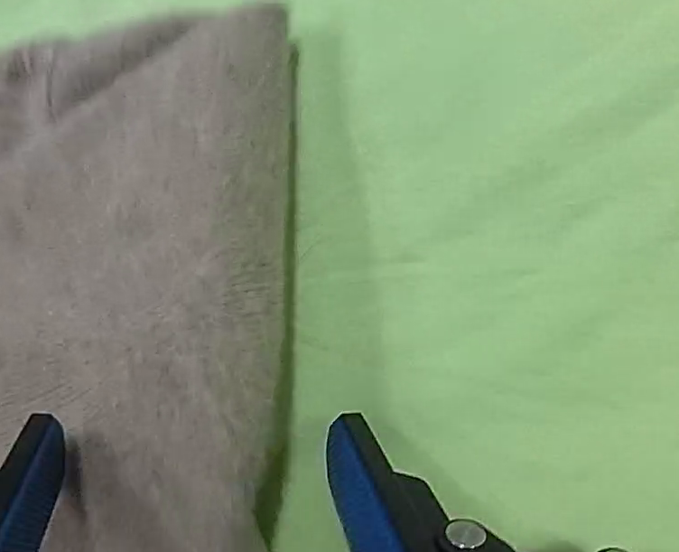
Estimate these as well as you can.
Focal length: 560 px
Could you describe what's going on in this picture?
A piece of soft greyish-brown fabric lies on the left side of a light green cloth surface. Two blue and black gripper fingers reach in from the bottom edge, one over the fabric and the other over the green cloth.
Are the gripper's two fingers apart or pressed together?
Apart
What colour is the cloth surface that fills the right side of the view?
Light green
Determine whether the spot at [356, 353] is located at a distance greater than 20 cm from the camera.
Nope.
